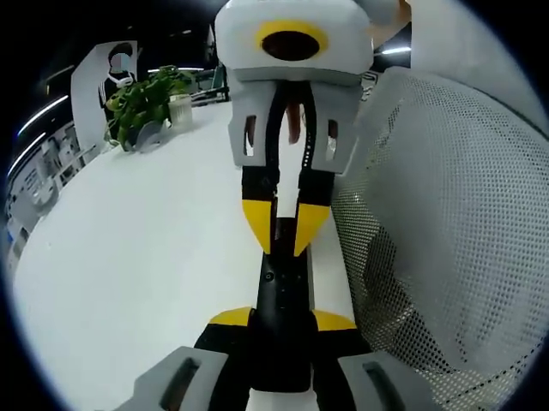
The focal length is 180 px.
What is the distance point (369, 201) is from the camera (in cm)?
16.8

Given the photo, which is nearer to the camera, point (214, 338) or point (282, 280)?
point (214, 338)

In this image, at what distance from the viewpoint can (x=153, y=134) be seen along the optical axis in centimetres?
36.4

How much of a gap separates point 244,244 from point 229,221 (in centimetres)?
3.9

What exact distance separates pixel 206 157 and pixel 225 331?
328 mm

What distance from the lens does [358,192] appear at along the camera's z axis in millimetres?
187

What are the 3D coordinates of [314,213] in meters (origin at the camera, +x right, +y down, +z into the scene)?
(0.022, -0.003, 0.130)

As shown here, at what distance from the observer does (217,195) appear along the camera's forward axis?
234 millimetres

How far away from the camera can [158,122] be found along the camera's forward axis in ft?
1.21

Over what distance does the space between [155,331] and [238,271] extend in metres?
0.10

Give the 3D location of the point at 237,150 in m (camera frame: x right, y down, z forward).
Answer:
(-0.032, -0.046, 0.114)

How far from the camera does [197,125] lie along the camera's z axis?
0.52 metres

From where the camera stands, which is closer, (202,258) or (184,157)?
(202,258)

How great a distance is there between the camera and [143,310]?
0.12 meters

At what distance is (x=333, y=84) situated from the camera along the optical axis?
8.7 cm

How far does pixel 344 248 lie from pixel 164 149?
1.581 ft

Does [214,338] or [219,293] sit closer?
[214,338]

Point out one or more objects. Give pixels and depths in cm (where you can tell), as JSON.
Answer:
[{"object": "smooth white table", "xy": [129, 257]}, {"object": "remote control", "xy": [281, 304], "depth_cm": 12.9}, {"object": "leafy potted plant", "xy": [146, 103]}]
